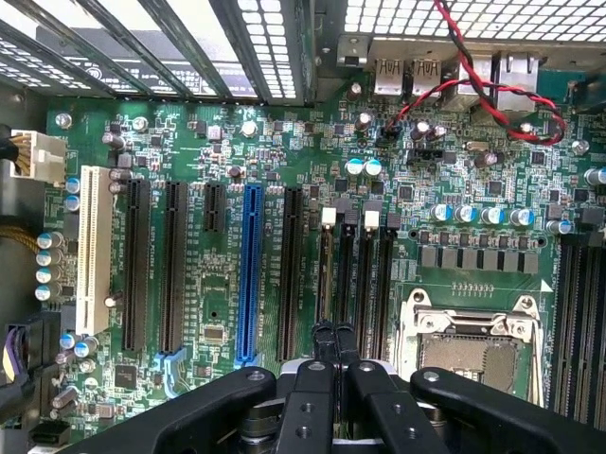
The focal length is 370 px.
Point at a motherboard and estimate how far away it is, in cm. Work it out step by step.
Pixel: (220, 227)
Endpoints: (61, 262), (586, 248)
Span in the image = sqrt((586 - 61)^2 + (262 - 248)^2) = 525 px
Actual span ≈ 27.6 cm
Depth = focal length * actual span / span in the image = 370 * 27.6 / 525 = 19.5 cm
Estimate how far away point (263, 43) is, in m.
0.124
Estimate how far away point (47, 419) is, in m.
0.205
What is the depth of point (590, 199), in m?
0.191
